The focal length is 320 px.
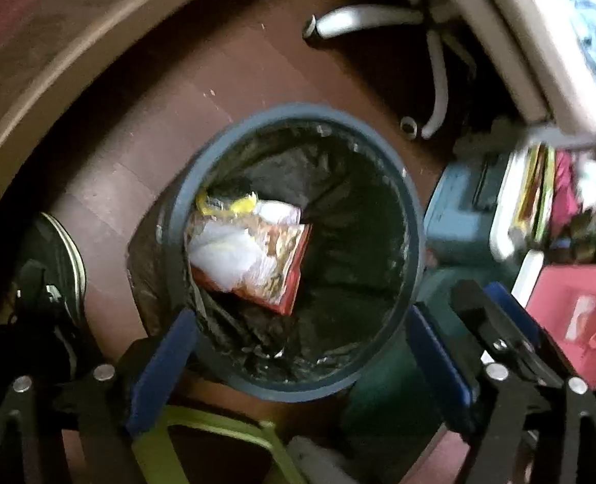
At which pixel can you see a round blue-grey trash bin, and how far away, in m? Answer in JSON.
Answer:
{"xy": [356, 132], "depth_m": 0.290}

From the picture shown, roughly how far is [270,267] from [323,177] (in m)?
0.155

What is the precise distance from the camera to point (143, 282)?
22.9 cm

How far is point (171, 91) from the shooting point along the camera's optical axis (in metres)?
0.469

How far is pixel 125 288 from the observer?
1.523 ft

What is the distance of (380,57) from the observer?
680mm

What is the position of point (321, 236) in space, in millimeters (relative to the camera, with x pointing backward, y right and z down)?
(-461, 35, -9)

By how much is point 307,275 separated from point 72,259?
365mm

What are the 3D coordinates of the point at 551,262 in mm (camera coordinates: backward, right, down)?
(-470, 495, 48)

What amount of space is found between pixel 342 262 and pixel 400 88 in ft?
1.808

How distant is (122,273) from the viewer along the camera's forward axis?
0.460m

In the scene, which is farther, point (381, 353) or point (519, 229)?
point (519, 229)

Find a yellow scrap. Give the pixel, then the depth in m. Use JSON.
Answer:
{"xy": [225, 207], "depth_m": 0.424}

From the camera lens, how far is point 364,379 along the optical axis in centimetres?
69.4

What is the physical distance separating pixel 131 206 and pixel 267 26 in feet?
1.455

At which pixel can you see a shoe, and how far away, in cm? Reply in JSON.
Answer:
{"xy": [51, 270], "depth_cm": 34.6}

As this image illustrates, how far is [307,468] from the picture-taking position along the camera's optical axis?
0.553 m

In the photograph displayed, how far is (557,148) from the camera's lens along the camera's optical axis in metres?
0.537

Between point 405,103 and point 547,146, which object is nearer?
point 547,146

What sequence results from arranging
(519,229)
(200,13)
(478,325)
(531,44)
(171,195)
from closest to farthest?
(478,325), (171,195), (531,44), (200,13), (519,229)
